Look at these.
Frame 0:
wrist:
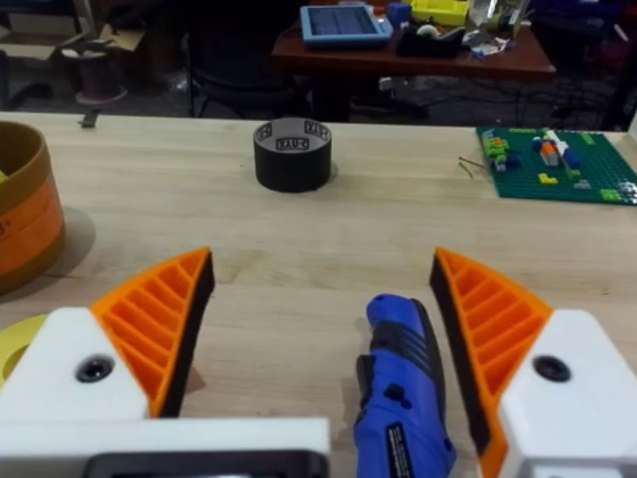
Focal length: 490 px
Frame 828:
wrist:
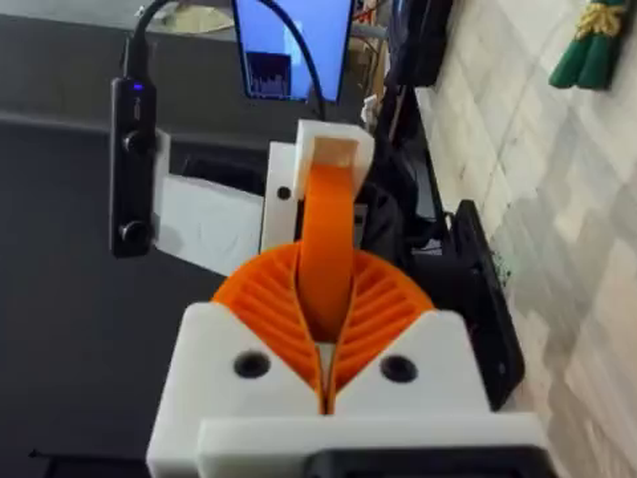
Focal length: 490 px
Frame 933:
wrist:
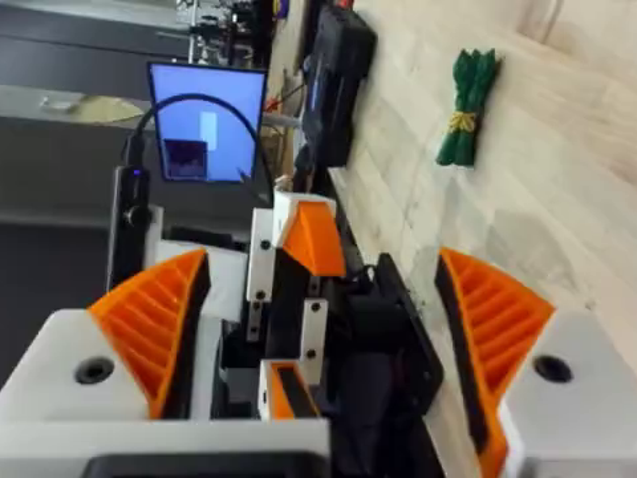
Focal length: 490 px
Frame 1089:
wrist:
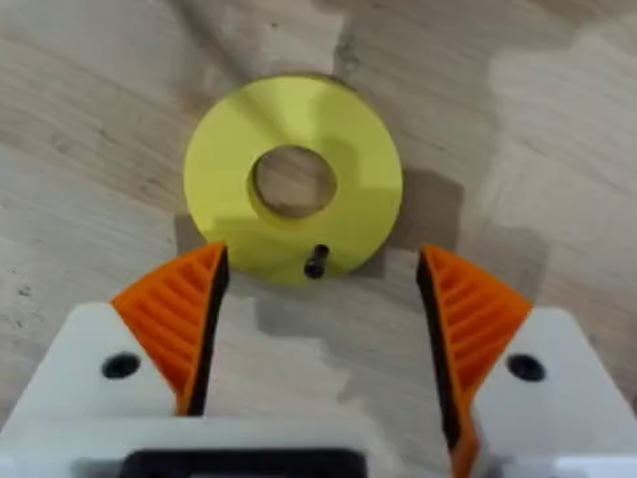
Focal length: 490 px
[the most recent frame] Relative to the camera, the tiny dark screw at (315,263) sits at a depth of 0.20 m.
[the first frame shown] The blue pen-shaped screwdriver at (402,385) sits 0.29 m from the camera.
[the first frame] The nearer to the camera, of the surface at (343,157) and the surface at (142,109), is the surface at (343,157).
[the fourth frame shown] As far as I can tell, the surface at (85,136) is 0.21 m from the camera.
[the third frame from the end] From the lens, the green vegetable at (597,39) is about 0.28 m away.
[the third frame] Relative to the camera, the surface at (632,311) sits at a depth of 0.27 m.
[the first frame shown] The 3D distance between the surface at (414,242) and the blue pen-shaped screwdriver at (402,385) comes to 0.19 m.
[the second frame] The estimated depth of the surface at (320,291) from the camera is 0.14 m.
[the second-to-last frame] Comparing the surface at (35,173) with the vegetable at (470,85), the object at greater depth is the surface at (35,173).
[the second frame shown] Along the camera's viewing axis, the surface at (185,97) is 3.45 m out.
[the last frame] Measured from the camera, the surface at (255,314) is 0.24 m away.
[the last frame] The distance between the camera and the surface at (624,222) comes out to 0.22 m.
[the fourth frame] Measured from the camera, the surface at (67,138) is 0.21 m away.
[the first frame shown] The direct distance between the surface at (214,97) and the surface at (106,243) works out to 1.58 m.
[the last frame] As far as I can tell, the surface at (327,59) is 0.19 m from the camera.
